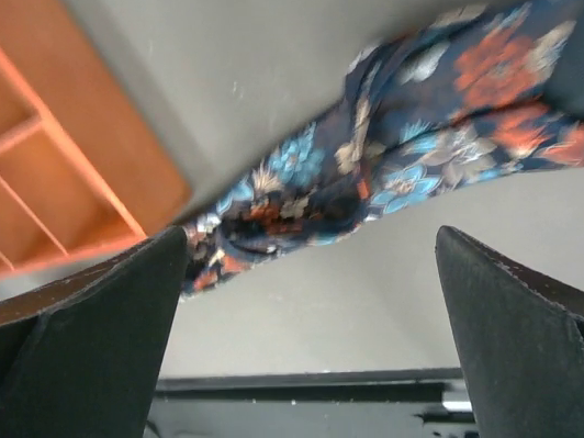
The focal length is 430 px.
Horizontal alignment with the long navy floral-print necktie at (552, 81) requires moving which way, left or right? right
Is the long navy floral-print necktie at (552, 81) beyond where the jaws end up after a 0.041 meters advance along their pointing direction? yep
